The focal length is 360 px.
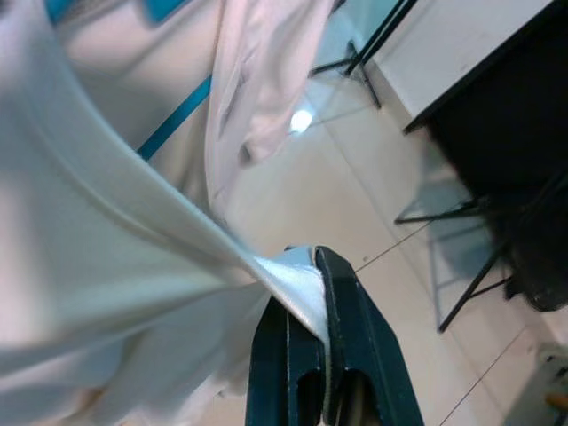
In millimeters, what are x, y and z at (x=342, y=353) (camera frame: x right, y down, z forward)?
(11, 27, 66)

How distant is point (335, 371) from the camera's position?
6.8 centimetres

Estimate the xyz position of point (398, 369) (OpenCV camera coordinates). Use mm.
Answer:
(21, 29, 64)

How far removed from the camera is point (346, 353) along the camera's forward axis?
66 millimetres

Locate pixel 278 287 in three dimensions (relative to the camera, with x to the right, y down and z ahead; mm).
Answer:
(-1, 16, 73)

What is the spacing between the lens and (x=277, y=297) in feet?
0.24

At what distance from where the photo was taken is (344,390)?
6.7cm

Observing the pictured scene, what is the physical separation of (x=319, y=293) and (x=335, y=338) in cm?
1.1

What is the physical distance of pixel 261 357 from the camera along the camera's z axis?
69mm

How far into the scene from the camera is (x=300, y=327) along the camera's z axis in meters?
0.07

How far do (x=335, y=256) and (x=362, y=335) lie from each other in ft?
0.11

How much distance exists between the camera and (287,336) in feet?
0.24

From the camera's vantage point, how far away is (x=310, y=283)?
0.08 m

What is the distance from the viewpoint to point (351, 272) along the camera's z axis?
0.290ft
